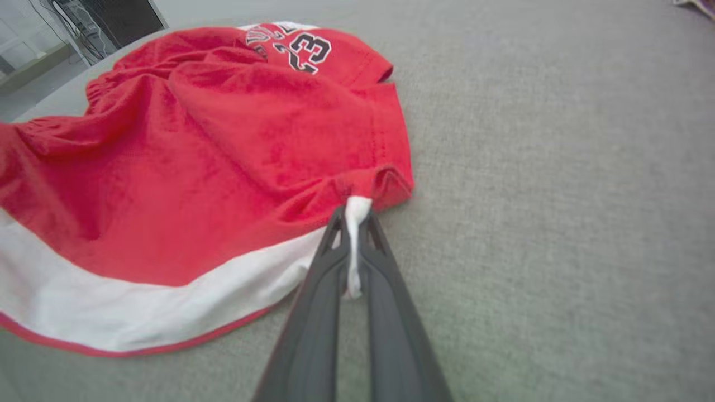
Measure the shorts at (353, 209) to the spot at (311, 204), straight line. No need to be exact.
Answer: 28 mm
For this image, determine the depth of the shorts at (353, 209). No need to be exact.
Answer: 102 mm
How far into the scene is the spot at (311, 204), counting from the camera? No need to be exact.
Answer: 123 mm
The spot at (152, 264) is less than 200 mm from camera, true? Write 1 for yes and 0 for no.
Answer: 1
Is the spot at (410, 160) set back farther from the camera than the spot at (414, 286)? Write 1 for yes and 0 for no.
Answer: 1
